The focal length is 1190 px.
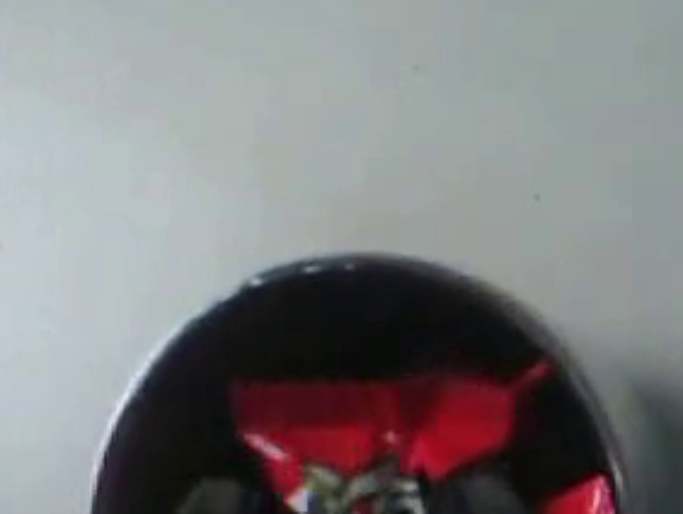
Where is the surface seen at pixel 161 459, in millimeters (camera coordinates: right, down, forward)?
(-23, 26, 154)

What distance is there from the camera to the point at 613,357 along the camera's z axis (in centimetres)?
21.2

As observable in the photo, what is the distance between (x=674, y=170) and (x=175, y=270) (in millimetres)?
99

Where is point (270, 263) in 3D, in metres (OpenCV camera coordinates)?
(-0.014, 0.001, 0.236)

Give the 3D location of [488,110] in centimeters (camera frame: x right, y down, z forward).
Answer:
(2.8, -2.8, 23.1)

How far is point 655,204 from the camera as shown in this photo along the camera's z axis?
0.709 feet

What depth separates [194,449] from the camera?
15.6 cm

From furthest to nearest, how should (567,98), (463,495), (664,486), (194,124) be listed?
(194,124) > (567,98) > (664,486) > (463,495)

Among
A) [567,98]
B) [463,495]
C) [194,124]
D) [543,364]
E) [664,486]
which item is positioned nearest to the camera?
[463,495]

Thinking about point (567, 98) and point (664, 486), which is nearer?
point (664, 486)

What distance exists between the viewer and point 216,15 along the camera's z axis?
0.26 m

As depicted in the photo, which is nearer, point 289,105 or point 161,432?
point 161,432

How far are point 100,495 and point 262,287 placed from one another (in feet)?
0.11

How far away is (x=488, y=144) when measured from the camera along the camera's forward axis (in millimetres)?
229

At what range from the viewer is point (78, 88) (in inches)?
10.26

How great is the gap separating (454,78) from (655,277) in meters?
0.06

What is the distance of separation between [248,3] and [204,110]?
2.5 centimetres

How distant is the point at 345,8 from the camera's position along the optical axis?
0.25 meters

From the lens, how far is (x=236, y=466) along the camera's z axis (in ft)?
0.52

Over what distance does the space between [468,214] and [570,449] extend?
95mm

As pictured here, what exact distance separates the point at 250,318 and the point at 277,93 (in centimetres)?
10.2

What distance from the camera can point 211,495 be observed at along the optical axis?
11.0 cm

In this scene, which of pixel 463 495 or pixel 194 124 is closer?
pixel 463 495
